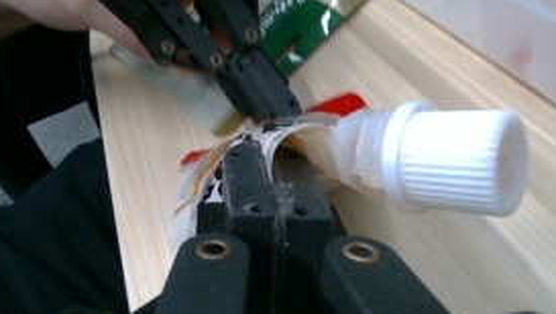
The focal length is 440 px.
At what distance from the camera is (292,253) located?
76mm

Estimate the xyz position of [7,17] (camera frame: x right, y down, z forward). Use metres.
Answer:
(-0.177, -0.091, 0.265)

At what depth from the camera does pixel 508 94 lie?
19.5cm

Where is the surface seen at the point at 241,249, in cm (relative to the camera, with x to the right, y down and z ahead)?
(-0.6, 1.5, 7.0)

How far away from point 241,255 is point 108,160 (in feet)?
0.712

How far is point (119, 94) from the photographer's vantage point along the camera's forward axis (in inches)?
11.96

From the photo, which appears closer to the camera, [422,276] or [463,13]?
[422,276]

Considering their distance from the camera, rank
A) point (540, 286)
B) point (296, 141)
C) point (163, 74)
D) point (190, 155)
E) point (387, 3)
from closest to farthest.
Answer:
point (296, 141) < point (540, 286) < point (190, 155) < point (387, 3) < point (163, 74)

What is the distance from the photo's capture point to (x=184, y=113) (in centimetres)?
26.4

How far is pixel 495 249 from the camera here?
6.24 inches

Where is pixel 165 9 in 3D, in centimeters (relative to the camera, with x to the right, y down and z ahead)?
(-5.0, -6.6, 19.2)

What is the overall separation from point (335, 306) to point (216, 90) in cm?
20.7

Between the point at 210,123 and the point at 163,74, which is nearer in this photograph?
the point at 210,123

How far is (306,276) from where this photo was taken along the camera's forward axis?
0.078 meters

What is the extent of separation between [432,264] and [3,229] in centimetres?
30.7

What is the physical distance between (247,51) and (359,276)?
157 mm

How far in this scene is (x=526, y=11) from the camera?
6.13 inches

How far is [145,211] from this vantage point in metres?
0.225

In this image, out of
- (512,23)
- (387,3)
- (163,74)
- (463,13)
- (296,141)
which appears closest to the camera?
(296,141)

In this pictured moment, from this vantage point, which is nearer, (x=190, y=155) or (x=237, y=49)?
(x=237, y=49)

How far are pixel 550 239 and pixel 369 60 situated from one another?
11.7 cm

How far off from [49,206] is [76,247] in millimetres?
43

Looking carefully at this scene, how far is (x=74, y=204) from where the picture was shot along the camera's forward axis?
316 mm
